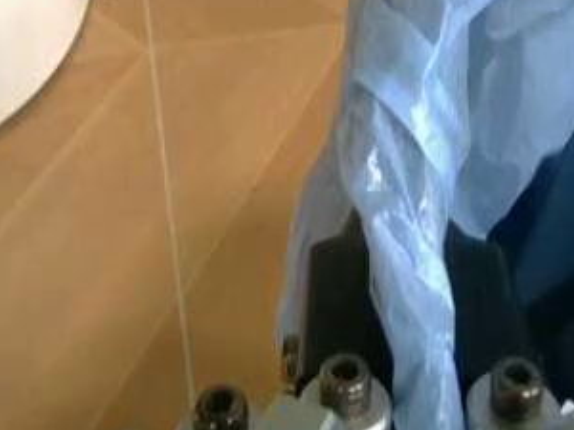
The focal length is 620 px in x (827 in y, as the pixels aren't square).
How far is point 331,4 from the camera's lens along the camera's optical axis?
618mm

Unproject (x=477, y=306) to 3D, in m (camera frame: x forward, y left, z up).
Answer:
(0.103, -0.033, -0.012)

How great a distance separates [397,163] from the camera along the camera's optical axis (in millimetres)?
98

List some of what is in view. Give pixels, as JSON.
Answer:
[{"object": "wrinkly light-blue liner", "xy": [504, 10]}]

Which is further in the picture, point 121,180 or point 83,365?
point 121,180

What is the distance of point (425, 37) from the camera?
98 millimetres

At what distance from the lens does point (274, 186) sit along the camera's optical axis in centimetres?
52.2

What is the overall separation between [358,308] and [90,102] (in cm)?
48.0

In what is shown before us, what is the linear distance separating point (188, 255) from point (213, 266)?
0.068 feet

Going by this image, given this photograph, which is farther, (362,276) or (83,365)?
(83,365)

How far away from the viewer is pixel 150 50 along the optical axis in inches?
22.48

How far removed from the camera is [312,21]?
1.983 ft

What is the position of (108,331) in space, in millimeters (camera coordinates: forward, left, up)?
(457, 127, -64)

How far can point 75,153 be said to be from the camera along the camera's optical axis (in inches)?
20.36

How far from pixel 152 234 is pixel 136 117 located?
3.52 inches

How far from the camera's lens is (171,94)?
1.809ft

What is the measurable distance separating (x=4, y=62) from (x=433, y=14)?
1.502ft
